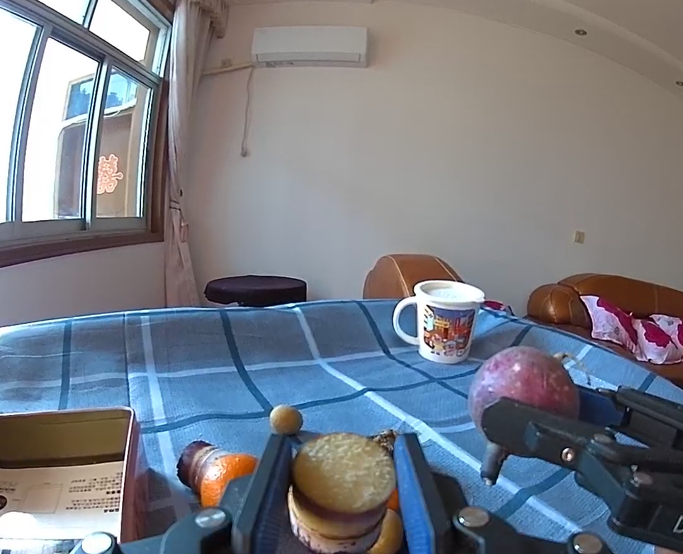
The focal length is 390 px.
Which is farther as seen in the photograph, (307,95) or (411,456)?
(307,95)

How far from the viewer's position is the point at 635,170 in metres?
2.486

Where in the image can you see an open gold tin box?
(0, 521)

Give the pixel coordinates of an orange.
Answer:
(221, 474)

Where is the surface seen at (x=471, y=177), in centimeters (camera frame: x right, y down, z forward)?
(89.7, -72.1, 253.6)

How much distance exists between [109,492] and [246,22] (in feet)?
10.274

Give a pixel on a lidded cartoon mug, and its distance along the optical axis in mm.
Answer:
(444,323), 495 mm

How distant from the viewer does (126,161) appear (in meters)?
2.090

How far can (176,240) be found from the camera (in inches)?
91.96

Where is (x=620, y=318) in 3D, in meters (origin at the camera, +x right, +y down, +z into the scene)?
(1.764, 0.177, 1.969)

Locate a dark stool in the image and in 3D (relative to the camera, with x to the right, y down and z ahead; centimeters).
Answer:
(255, 290), at (-47.1, 6.6, 209.1)

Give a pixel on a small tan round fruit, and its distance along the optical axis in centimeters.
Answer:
(286,419), 29.8 centimeters

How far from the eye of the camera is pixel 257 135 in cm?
254.0

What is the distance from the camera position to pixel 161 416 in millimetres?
303

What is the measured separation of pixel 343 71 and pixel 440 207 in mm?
1193

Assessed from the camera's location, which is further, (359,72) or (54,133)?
(359,72)

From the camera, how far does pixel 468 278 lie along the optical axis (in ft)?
8.598

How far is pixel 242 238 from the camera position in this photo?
8.585 feet

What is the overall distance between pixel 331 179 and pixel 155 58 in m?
1.516

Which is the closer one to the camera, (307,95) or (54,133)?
(54,133)

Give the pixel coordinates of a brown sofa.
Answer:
(636, 320)

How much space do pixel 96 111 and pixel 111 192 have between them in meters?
0.564

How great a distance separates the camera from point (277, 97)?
2.505 meters
